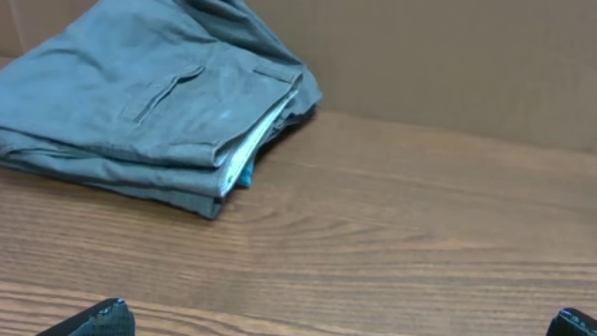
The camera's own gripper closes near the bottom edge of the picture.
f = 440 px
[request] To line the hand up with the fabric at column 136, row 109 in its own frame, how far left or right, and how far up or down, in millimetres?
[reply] The gripper should go 190 mm left and 54 mm down.
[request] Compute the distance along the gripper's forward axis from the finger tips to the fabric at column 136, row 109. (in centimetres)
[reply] About 31.1 cm along the axis.
